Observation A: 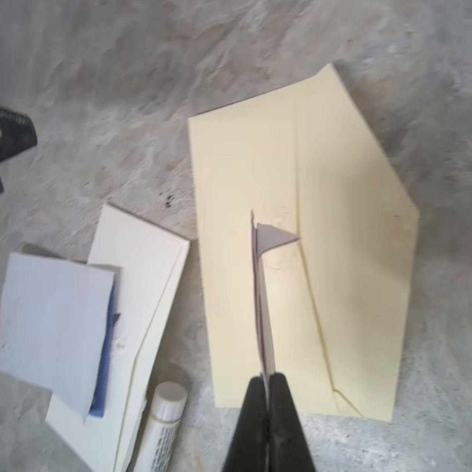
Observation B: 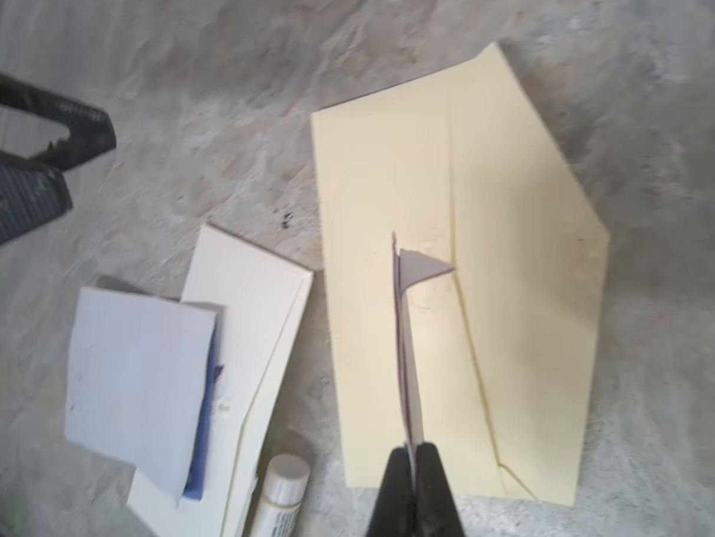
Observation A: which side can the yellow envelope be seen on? right
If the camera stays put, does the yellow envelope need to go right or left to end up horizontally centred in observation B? left
